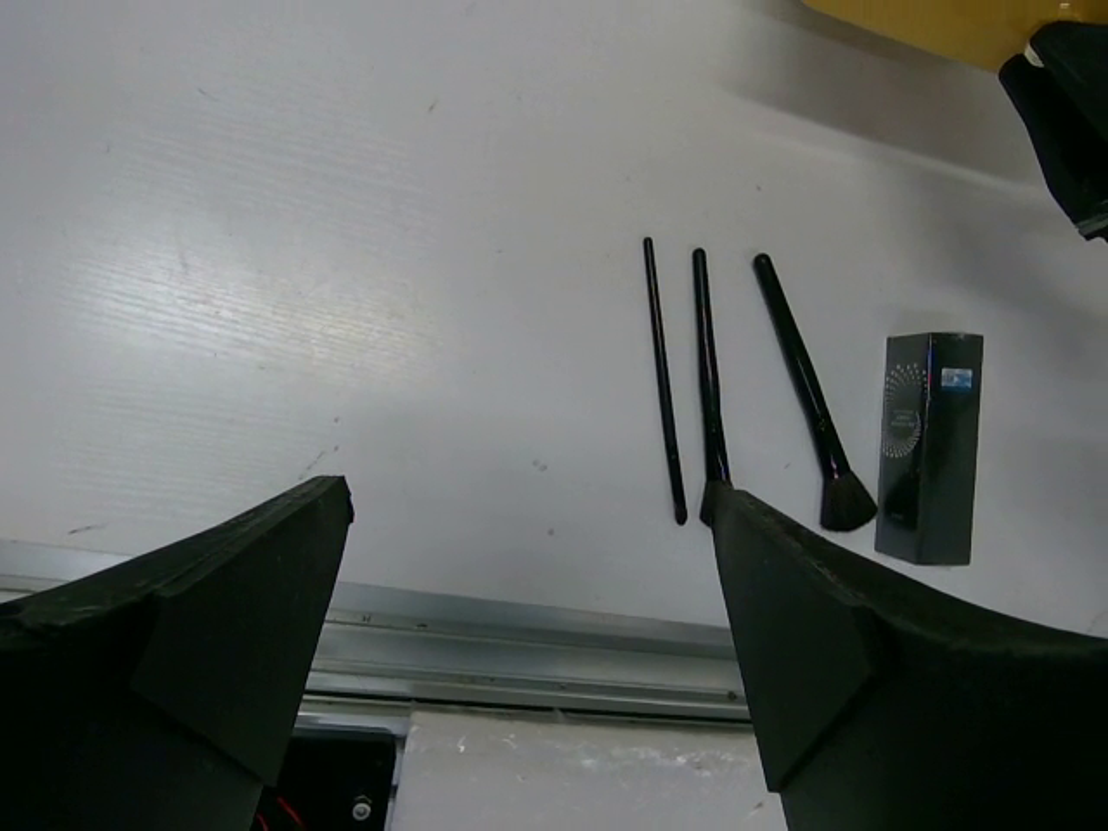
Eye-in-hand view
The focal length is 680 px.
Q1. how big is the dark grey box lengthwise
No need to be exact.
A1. At its longest, the dark grey box measures roughly 0.14m.

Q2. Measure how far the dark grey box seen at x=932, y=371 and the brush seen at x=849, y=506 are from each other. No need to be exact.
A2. Between the dark grey box seen at x=932, y=371 and the brush seen at x=849, y=506, the distance is 0.10m.

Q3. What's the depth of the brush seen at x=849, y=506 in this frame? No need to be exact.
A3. The distance from the camera to the brush seen at x=849, y=506 is 0.44m.

